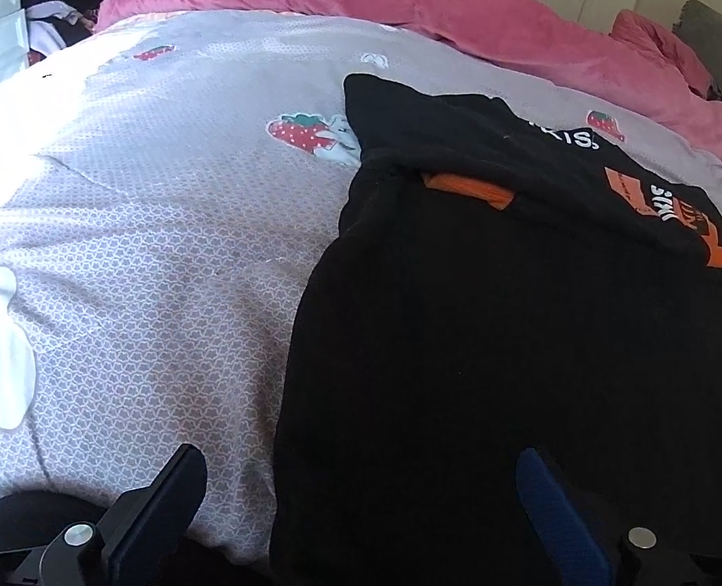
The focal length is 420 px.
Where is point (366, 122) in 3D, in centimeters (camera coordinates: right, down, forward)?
(0.4, -11.9, 27.3)

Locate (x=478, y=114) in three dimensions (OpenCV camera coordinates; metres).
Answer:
(0.101, -0.157, 0.327)

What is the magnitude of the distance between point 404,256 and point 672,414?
0.15 meters

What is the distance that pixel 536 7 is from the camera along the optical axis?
548mm

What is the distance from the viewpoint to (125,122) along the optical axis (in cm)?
27.6

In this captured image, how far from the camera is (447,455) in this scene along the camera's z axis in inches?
4.95

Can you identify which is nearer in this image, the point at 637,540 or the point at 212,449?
the point at 637,540

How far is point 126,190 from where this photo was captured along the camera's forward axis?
20.9cm

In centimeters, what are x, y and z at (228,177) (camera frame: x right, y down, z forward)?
(-7.5, -6.7, 22.4)

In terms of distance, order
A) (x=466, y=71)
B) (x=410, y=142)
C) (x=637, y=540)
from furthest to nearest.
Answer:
1. (x=466, y=71)
2. (x=410, y=142)
3. (x=637, y=540)

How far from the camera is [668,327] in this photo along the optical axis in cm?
18.6

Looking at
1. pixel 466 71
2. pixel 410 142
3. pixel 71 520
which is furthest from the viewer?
pixel 466 71

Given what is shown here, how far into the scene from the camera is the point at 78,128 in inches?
10.63

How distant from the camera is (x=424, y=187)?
0.22 metres

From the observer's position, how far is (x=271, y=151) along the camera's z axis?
254mm

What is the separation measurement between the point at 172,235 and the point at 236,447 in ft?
0.33

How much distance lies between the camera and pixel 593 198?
248 millimetres

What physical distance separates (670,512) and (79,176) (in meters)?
0.37

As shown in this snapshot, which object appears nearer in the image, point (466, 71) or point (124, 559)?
point (124, 559)

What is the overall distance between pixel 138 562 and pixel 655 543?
0.11 meters

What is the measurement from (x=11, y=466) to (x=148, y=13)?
0.94 m

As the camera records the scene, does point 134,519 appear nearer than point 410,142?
Yes

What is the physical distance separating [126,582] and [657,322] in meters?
0.25
